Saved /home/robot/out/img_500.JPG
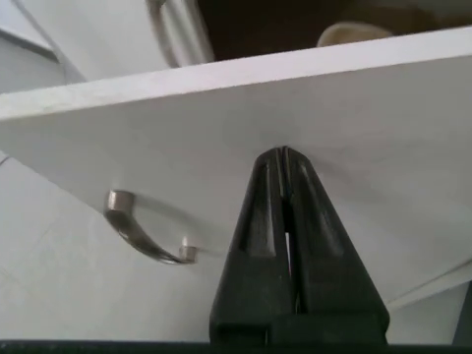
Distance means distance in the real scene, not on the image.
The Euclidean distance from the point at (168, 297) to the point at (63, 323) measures 31.8 centimeters.
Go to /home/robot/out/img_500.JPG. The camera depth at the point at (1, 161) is 129.1 centimeters.
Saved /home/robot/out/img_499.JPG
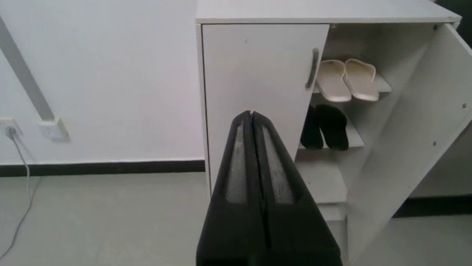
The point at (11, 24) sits 74.3 centimeters from the camera.
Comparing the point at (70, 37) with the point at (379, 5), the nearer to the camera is the point at (379, 5).
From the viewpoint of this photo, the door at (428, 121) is 61.3 centimeters away.
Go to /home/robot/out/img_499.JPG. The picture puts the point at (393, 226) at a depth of 106.6 centimeters.
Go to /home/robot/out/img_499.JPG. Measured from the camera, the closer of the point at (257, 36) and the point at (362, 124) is the point at (257, 36).
